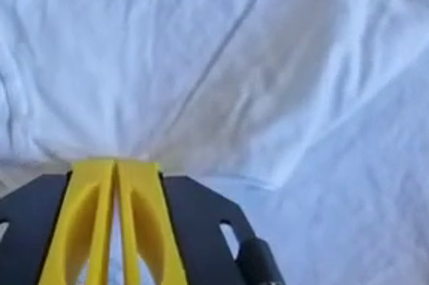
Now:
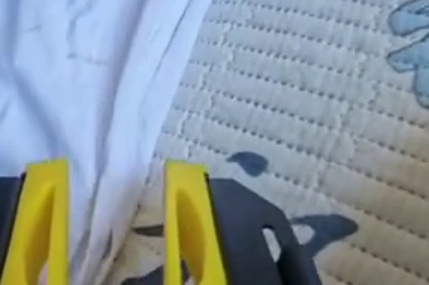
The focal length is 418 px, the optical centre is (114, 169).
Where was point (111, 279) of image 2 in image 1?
hidden
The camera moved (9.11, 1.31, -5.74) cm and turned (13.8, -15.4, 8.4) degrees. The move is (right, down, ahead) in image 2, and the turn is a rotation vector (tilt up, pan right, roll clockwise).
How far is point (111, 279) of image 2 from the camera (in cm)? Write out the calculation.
In image 1: hidden, so can't triangulate
Estimated depth ≈ 19.3 cm
